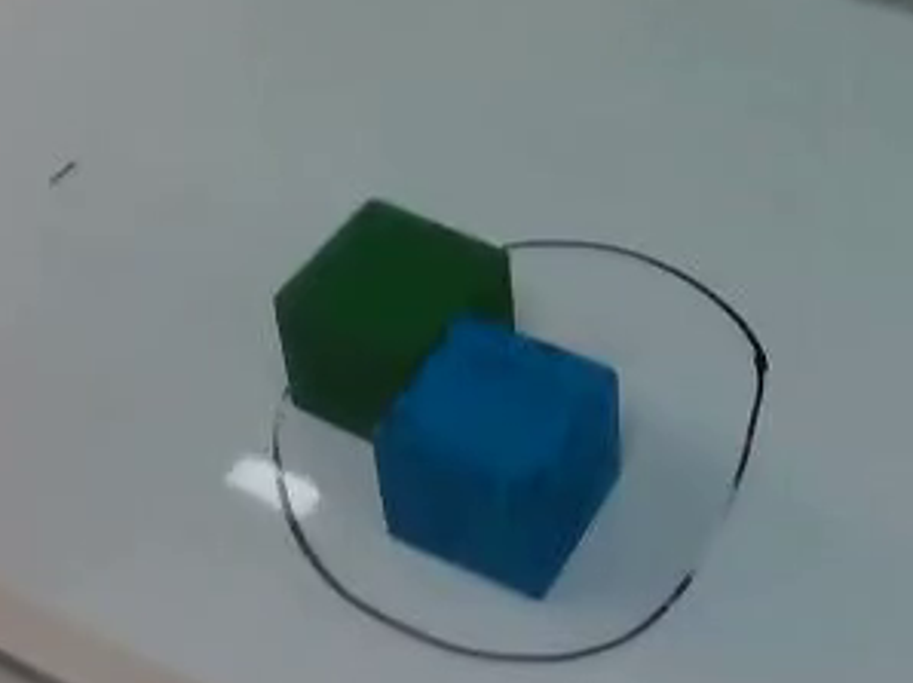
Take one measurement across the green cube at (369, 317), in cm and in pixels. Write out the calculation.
Physical size ≈ 7.0 cm
Endpoints: (288, 384), (468, 237)
Apparent size = √((468 - 288)² + (384 - 237)²) = 232 px
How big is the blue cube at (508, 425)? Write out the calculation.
Physical size ≈ 6.7 cm
Endpoints: (447, 563), (545, 345)
Apparent size = √((545 - 447)² + (563 - 345)²) = 239 px
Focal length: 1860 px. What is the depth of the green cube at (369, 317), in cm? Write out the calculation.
Depth = focal length × physical size / apparent size = 1860 × 7.0 / 232 = 56.1 cm
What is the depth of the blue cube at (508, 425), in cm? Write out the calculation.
Depth = focal length × physical size / apparent size = 1860 × 6.7 / 239 = 52.1 cm
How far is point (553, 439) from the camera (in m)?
0.489
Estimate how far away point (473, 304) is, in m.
0.530
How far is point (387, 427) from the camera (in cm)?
49.7
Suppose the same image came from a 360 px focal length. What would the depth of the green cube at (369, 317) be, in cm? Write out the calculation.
Depth = focal length × physical size / apparent size = 360 × 7.0 / 232 = 10.9 cm
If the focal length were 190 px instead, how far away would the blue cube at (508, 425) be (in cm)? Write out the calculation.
Depth = focal length × physical size / apparent size = 190 × 6.7 / 239 = 5.3 cm
